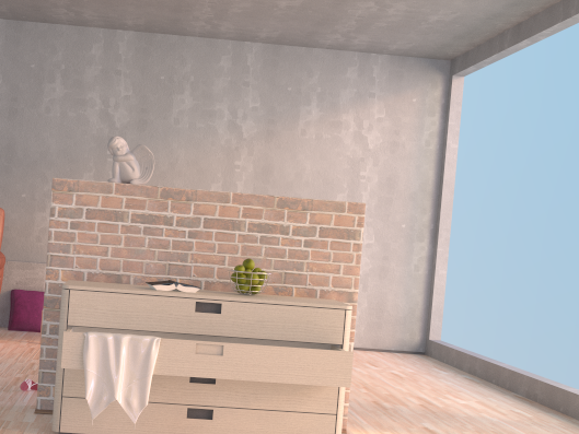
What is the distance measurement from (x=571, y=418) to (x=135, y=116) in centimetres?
420

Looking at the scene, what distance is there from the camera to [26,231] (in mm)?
7766

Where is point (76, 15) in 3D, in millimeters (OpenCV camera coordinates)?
(-1647, -1553, 7485)

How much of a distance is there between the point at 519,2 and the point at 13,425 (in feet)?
13.7

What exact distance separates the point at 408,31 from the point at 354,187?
1.44m

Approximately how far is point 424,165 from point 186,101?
80.8 inches

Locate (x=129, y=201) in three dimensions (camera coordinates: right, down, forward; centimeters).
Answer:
(-71, -7, 429)

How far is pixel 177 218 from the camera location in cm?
433

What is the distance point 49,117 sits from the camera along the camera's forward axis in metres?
7.81

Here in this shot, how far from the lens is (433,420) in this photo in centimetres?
501

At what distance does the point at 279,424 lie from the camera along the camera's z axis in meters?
3.93

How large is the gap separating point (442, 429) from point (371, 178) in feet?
12.1

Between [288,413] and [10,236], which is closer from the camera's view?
[288,413]

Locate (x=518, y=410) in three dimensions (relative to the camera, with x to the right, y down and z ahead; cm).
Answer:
(130, 111, 561)

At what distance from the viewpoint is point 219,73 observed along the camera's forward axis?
803 cm

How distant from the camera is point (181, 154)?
7.97m

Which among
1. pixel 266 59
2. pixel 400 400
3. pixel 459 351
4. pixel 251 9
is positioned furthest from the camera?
pixel 266 59

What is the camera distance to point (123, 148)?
4355 millimetres

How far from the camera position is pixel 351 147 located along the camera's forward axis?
8.20 metres

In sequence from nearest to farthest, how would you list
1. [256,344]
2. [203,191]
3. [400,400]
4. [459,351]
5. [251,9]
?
[256,344] → [203,191] → [400,400] → [251,9] → [459,351]

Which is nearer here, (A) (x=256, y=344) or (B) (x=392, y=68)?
(A) (x=256, y=344)

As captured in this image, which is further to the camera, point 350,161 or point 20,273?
point 350,161

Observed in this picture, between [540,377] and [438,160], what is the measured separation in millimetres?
2647
